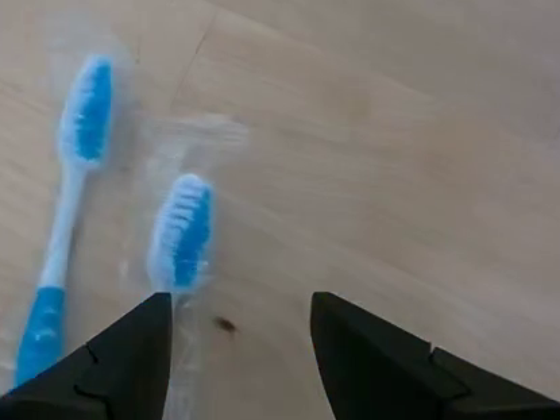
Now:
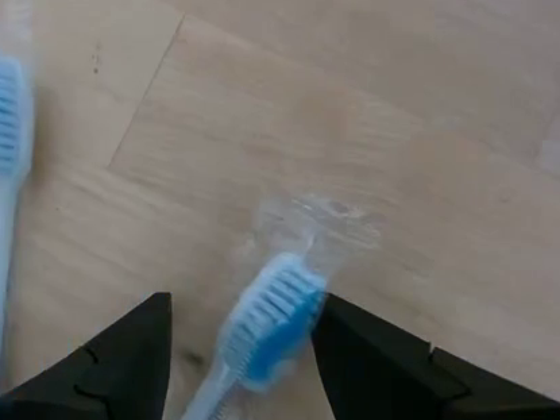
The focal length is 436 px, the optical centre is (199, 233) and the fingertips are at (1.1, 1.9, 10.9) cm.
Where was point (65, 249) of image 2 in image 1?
[112, 226]
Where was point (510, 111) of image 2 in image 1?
[530, 94]
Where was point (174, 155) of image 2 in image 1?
[210, 138]
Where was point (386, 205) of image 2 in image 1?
[404, 183]
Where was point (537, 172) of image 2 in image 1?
[554, 153]
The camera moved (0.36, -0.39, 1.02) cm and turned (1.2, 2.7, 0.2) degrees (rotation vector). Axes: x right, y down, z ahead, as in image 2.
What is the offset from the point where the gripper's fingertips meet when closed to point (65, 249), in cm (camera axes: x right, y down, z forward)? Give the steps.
Match in image 1: (112, 226)
Lens distortion: small
Without the rotation = (112, 226) rotated by (-1.2, -2.7, -0.2) degrees = (90, 235)
Parallax in x = 90 - 65 = 25 px
Pixels from centre = 90 - 199 = -109 px
Depth = (focal length * move right - pixels from centre * move ahead) / parallax = (436 * 0.36 - (-109) * 1.02) / 25 = (156.96 - (-111.18)) / 25 = 268.14 / 25 = 10.7 cm
Right of the camera = (x - centre x) * depth / focal length = (65 - 199) * 10.7 / 436 = -3.3 cm
Down from the camera = (y - centre y) * depth / focal length = (249 - 233) * 10.7 / 436 = 0.4 cm
From the fingertips = (right, down, depth) - fingertips = (-3.3, 0.4, 10.7) - (1.1, 1.9, 10.9) = (-4.4, -1.5, -0.2) cm
Would the fingertips close on that exact spot? maybe
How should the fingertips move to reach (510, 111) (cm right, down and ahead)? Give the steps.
Match in image 1: (530, 94)
Lens distortion: small
Without the rotation = (530, 94) rotated by (-1.2, -2.7, -0.2) degrees = (496, 107)
Parallax in x = 496 - 510 = -14 px
Pixels from centre = 496 - 199 = 297 px
Depth = (focal length * move right - pixels from centre * move ahead) / parallax = (436 * 0.36 - 297 * 1.02) / (-14) = (156.96 - 302.94) / (-14) = -145.98 / (-14) = 10.4 cm
Right of the camera = (x - centre x) * depth / focal length = (510 - 199) * 10.4 / 436 = 7.4 cm
Down from the camera = (y - centre y) * depth / focal length = (111 - 233) * 10.4 / 436 = -2.9 cm
From the fingertips = (right, down, depth) - fingertips = (7.4, -2.9, 10.4) - (1.1, 1.9, 10.9) = (6.3, -4.8, -0.5) cm
Would the fingertips close on that exact spot? no
